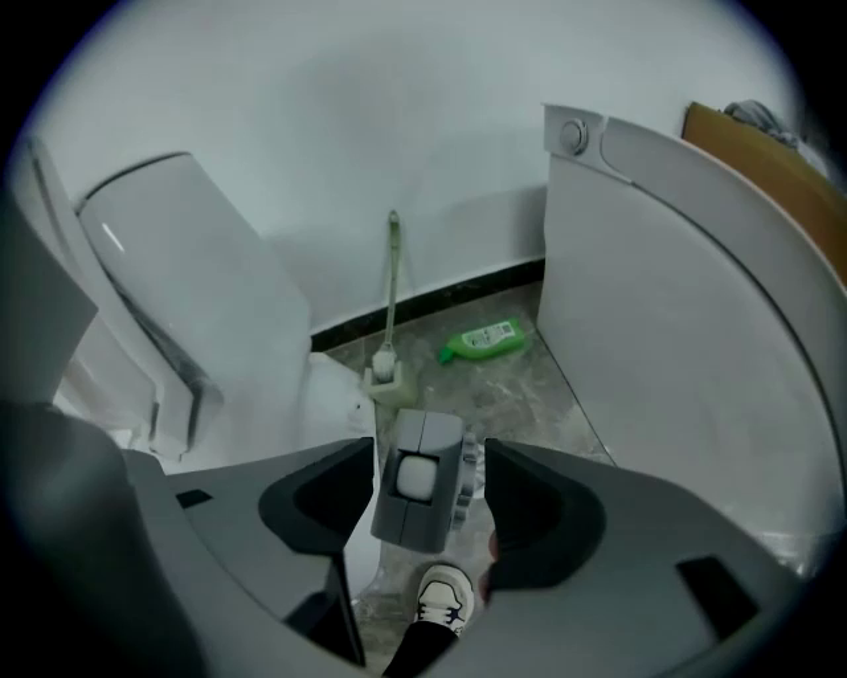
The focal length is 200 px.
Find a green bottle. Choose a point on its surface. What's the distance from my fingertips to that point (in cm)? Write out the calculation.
Where the fingertips would meet: at (417, 437), depth ≈ 10.7 cm
Green bottle: at (483, 343), depth ≈ 49.3 cm
Ahead = object depth − fingertip depth = 49.3 − 10.7 = 38.6 cm
Right of the fingertips ≈ 14.1 cm
Down from the fingertips ≈ -5.2 cm
Total distance = √(ahead² + right² + down²) = √(38.6² + 14.1² + (-5.2)²) = 41.4 cm
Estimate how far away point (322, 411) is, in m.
0.33
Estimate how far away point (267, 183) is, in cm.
25.3
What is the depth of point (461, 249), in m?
0.49
